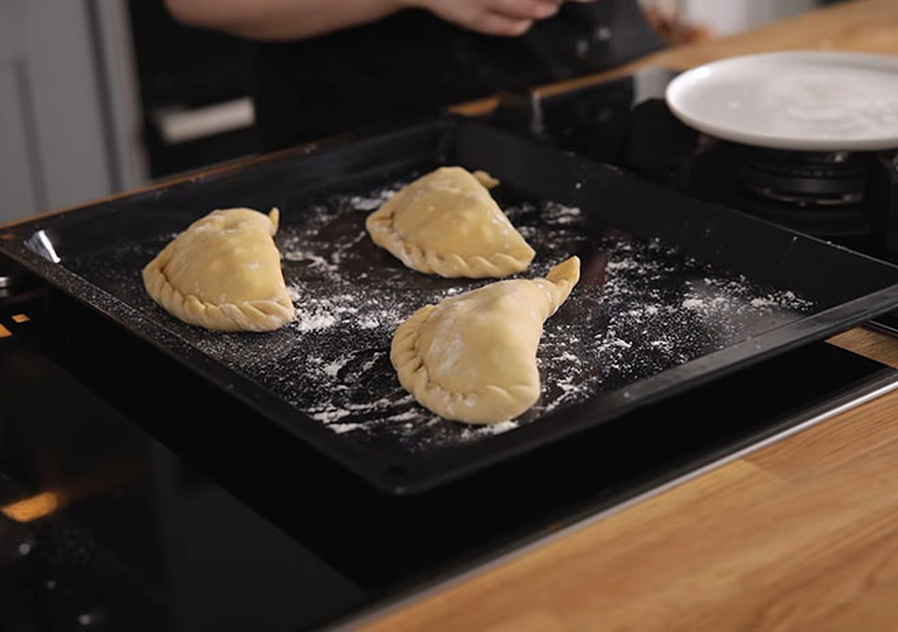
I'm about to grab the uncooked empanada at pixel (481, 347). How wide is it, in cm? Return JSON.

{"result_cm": 8.7}

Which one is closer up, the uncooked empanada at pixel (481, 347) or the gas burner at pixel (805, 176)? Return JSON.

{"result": "uncooked empanada"}

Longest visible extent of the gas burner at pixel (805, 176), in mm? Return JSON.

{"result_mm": 97}

